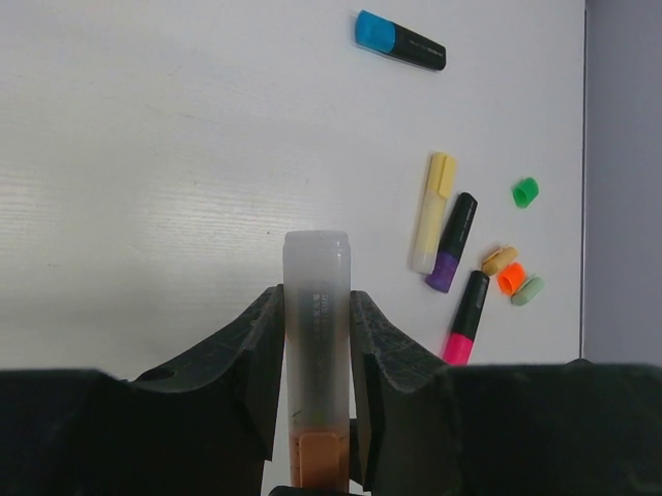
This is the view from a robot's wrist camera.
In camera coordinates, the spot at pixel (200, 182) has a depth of 26.8 cm.
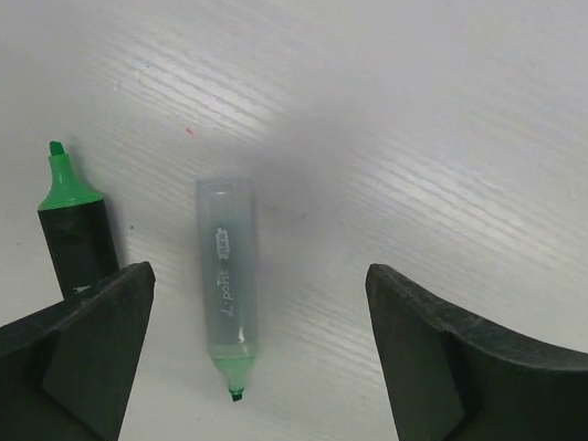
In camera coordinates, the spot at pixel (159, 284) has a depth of 19.4 cm.
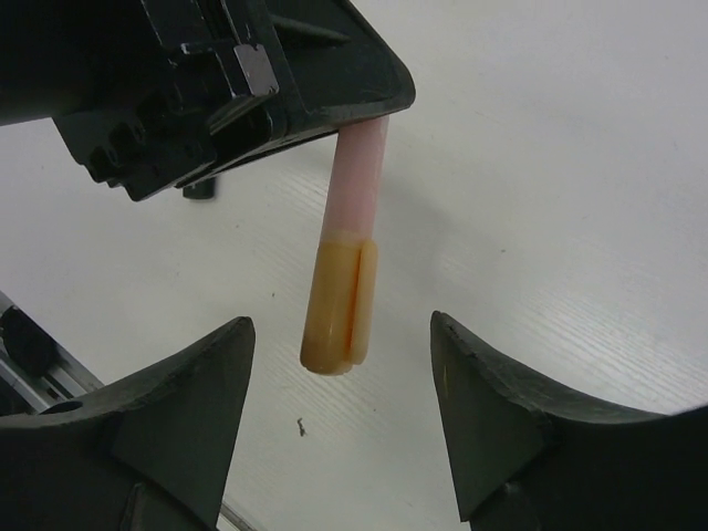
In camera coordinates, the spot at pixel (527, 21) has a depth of 29.0 cm.
